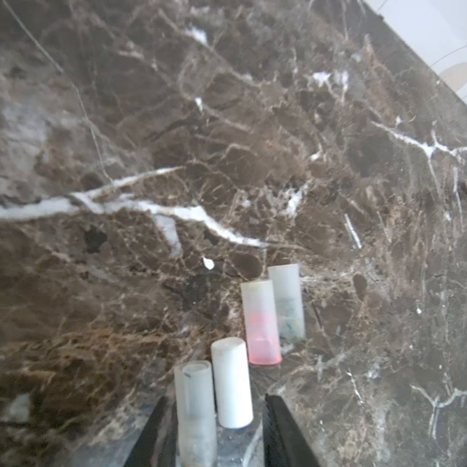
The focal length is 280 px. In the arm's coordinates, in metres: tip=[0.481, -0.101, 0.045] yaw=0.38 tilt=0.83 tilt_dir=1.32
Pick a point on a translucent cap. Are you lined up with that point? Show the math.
Translucent cap: pixel (196, 420)
Spot straight below the gripper: (196, 398)
Gap right in the image ≈ 0.001 m
Gap up in the image ≈ -0.008 m
Image right, in the arm's axes = (cos(yaw), sin(yaw)) = (cos(0.38), sin(0.38)) = (0.929, 0.371)
Image up, in the arm's axes = (-sin(yaw), cos(yaw)) = (-0.371, 0.929)
Move = gap right × image right + gap up × image up = 0.001 × (0.929, 0.371) + (-0.008) × (-0.371, 0.929) = (0.004, -0.007) m
New position = tip + move = (0.481, -0.101) + (0.004, -0.007) = (0.485, -0.108) m
Length of the move = √(0.004² + (-0.007)²) = 0.008 m
Lined up (within 0.02 m)? 0.008 < 0.02, so yes
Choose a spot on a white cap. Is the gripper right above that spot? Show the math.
White cap: pixel (231, 383)
Spot straight below the gripper: (196, 398)
Gap right in the image ≈ 0.015 m
Gap up in the image ≈ 0.004 m
Image right, in the arm's axes = (cos(yaw), sin(yaw)) = (cos(0.38), sin(0.38)) = (0.929, 0.371)
Image up, in the arm's axes = (-sin(yaw), cos(yaw)) = (-0.371, 0.929)
Move = gap right × image right + gap up × image up = 0.015 × (0.929, 0.371) + 0.004 × (-0.371, 0.929) = (0.012, 0.009) m
New position = tip + move = (0.481, -0.101) + (0.012, 0.009) = (0.493, -0.092) m
Length of the move = √(0.012² + 0.009²) = 0.015 m
Lined up (within 0.02 m)? 0.015 < 0.02, so yes
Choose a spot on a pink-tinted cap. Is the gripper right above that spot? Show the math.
Pink-tinted cap: pixel (261, 323)
Spot straight below the gripper: (196, 398)
Gap right in the image ≈ 0.034 m
Gap up in the image ≈ 0.025 m
Image right, in the arm's axes = (cos(yaw), sin(yaw)) = (cos(0.38), sin(0.38)) = (0.929, 0.371)
Image up, in the arm's axes = (-sin(yaw), cos(yaw)) = (-0.371, 0.929)
Move = gap right × image right + gap up × image up = 0.034 × (0.929, 0.371) + 0.025 × (-0.371, 0.929) = (0.022, 0.036) m
New position = tip + move = (0.481, -0.101) + (0.022, 0.036) = (0.503, -0.065) m
Length of the move = √(0.022² + 0.036²) = 0.042 m
Lined up (within 0.02 m)? 0.042 ≥ 0.02, so no
